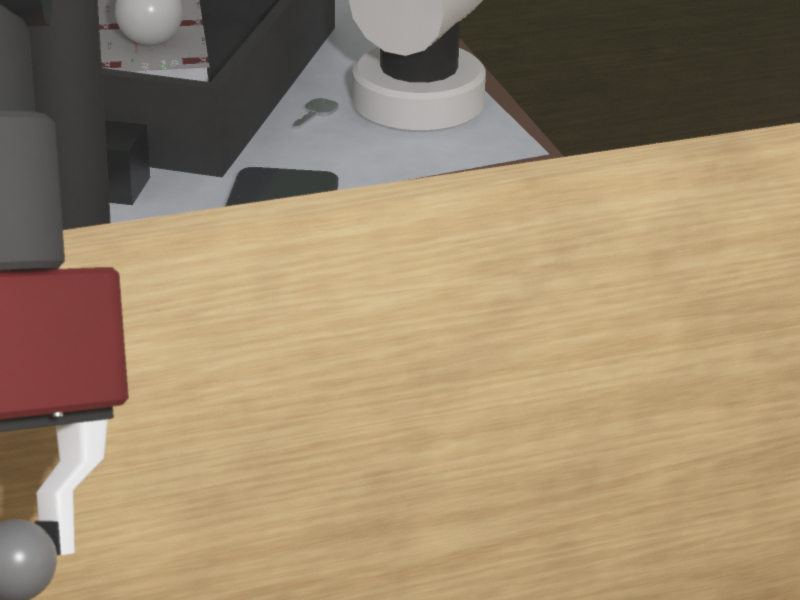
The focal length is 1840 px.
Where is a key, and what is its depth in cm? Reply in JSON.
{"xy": [316, 110], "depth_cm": 151.4}
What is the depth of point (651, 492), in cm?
111.2
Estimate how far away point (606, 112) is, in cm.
327.3
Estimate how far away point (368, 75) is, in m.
1.499
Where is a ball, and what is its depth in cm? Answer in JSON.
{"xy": [149, 19], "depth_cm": 152.3}
